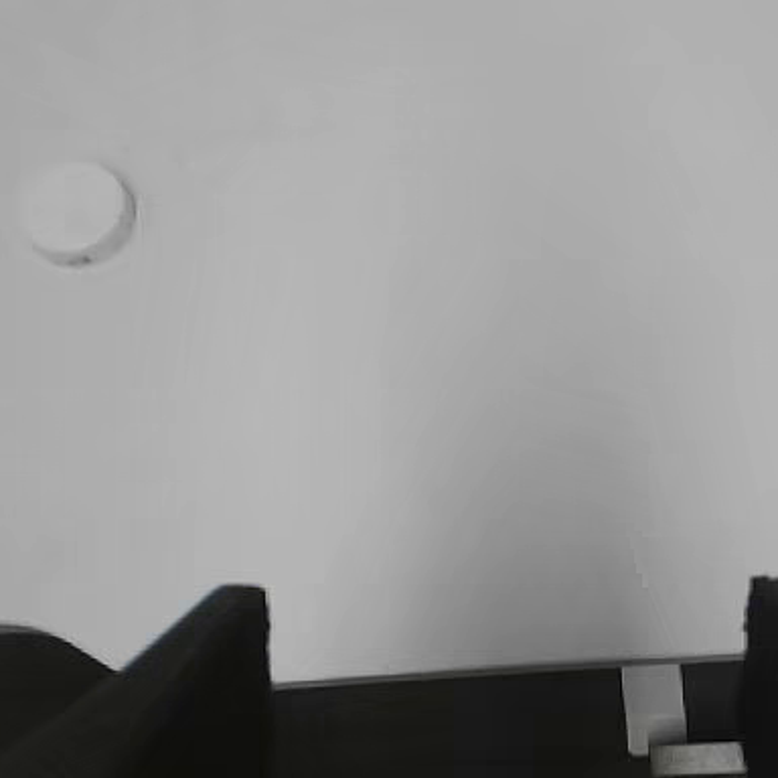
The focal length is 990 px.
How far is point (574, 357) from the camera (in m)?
0.354
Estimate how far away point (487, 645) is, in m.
0.320
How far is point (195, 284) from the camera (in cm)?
35.7
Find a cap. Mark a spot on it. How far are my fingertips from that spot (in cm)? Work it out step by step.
Where the fingertips would meet: pixel (514, 658), depth ≈ 12.1 cm
Cap: pixel (80, 213), depth ≈ 35.7 cm
Forward = object depth − fingertip depth = 35.7 − 12.1 = 23.6 cm
Right of the fingertips ≈ -15.7 cm
Down from the fingertips ≈ -11.0 cm
Total distance = √(forward² + right² + down²) = √(23.6² + (-15.7)² + (-11.0)²) = 30.4 cm
